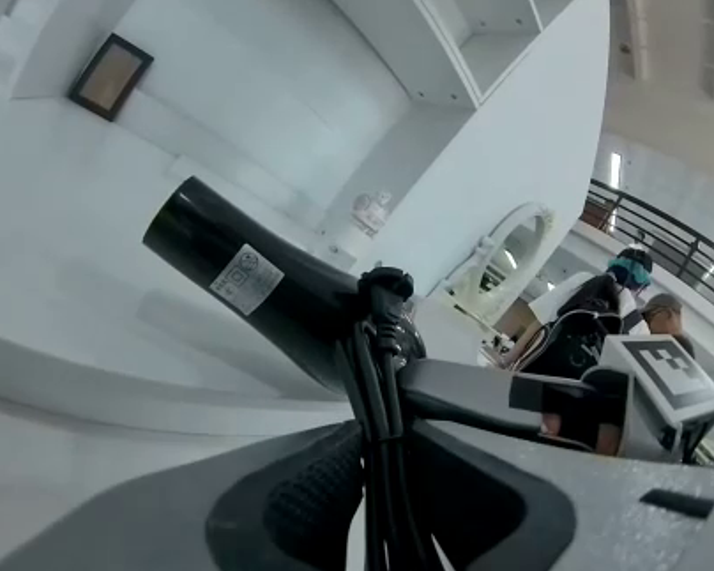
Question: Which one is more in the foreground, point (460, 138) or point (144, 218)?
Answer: Point (144, 218)

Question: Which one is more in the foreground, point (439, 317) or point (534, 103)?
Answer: Point (439, 317)

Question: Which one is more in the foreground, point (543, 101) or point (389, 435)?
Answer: Point (389, 435)

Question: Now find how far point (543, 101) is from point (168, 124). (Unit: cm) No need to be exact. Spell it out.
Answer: One hundred thirty-seven centimetres

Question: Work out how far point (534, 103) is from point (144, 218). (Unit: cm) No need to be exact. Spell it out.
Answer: One hundred thirty-seven centimetres

